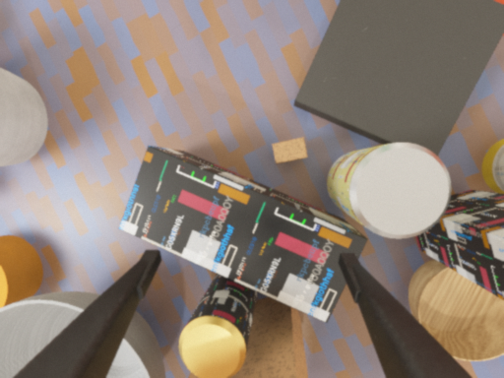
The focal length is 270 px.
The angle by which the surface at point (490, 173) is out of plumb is 1 deg.
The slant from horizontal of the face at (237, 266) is 0 deg.
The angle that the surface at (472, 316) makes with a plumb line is 90 deg.
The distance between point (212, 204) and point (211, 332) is 10.1 centimetres.
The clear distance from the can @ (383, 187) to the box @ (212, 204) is 0.8 centimetres.
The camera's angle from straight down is 8 deg.
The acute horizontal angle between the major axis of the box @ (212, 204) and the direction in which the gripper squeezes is 22 deg.
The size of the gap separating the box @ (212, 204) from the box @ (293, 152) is 2.9 centimetres.
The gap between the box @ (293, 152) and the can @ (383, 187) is 3.3 centimetres.
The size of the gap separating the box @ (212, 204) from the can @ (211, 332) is 1.1 centimetres.
